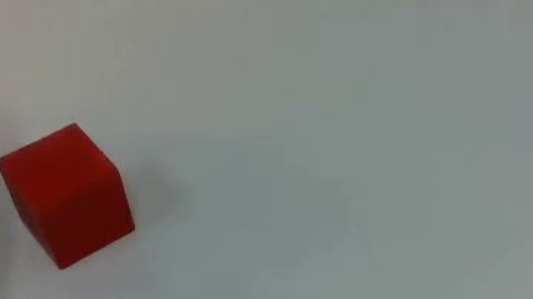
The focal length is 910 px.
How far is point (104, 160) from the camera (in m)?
0.498
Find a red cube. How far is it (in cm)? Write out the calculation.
Pixel: (65, 187)
Opposite edges: (41, 138), (97, 249)
Size in pixels = sqrt((97 - 41)^2 + (249 - 138)^2) = 124 px
Actual size ≈ 6.7 cm
Distance from the camera = focal length * actual size / size in pixels = 910 * 6.7 / 124 = 49.2 cm
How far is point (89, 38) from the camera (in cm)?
65.1
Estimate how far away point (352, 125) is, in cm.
58.1
